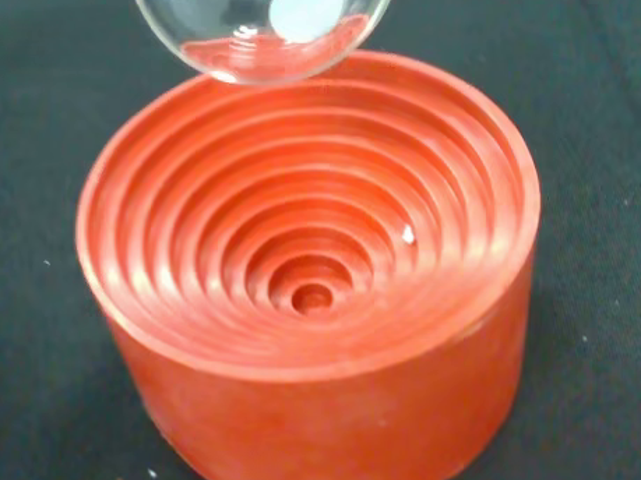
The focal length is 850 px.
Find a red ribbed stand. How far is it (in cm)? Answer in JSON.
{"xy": [309, 250], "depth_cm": 20.8}
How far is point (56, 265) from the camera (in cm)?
24.2
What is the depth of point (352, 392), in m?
0.148
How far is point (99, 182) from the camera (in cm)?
19.2
